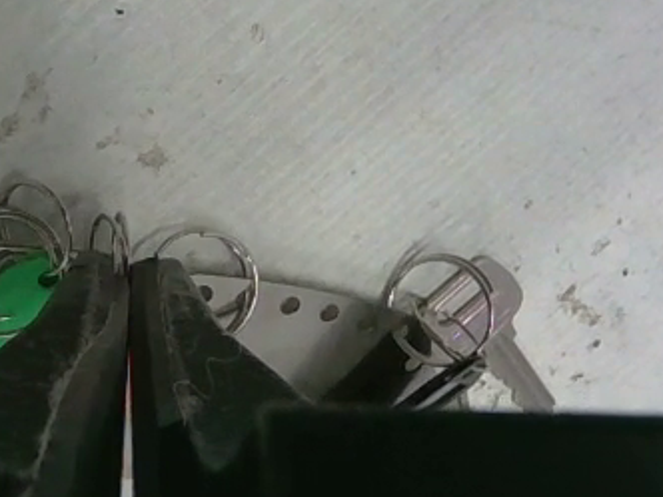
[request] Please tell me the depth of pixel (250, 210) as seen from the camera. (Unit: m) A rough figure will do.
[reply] Approx. 0.17 metres
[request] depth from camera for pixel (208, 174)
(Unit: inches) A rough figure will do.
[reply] Approx. 7 inches
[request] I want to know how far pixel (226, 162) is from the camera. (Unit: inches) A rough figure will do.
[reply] Approx. 7 inches
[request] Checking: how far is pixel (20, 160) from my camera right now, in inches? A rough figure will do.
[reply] Approx. 6 inches
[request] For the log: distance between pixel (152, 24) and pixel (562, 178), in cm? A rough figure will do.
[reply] Approx. 10 centimetres
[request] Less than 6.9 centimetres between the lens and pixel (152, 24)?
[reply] Nope
